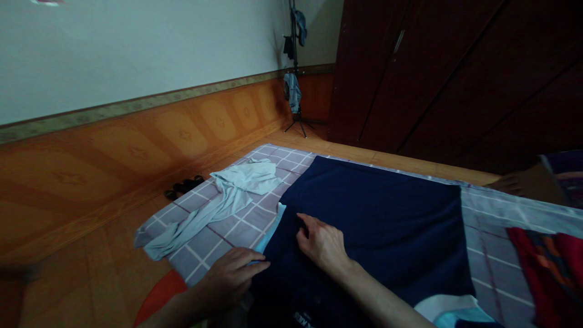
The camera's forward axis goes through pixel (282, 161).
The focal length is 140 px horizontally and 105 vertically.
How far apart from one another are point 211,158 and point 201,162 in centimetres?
11.2

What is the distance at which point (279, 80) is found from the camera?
182.7 cm

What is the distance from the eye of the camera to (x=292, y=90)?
4.887ft

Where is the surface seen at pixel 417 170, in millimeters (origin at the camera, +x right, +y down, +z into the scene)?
(1169, 101, 1228)

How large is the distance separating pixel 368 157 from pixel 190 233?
1631 mm

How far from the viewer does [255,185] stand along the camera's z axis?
44.9cm

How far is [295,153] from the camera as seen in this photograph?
0.58 metres

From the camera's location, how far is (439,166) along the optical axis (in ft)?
4.51

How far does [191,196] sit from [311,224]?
0.41 metres

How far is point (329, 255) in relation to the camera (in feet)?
0.76

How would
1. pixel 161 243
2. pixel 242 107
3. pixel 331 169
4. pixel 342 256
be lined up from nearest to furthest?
1. pixel 342 256
2. pixel 161 243
3. pixel 331 169
4. pixel 242 107

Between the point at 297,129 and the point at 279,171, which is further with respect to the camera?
the point at 297,129

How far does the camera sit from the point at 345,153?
60.30 inches

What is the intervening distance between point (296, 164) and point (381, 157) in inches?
54.74

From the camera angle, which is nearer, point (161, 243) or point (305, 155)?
point (161, 243)

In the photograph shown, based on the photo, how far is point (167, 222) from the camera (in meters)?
0.39

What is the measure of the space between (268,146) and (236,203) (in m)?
0.35

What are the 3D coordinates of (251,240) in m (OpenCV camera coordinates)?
(-0.070, 0.239, 0.324)

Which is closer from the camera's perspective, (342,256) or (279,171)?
(342,256)

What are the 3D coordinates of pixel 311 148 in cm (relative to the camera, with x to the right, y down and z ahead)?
(34.0, -20.4, 165.4)

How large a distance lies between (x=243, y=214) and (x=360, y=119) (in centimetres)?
146.8

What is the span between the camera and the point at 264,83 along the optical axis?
5.500 ft

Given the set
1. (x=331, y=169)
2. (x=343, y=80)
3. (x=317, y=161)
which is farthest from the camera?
(x=343, y=80)
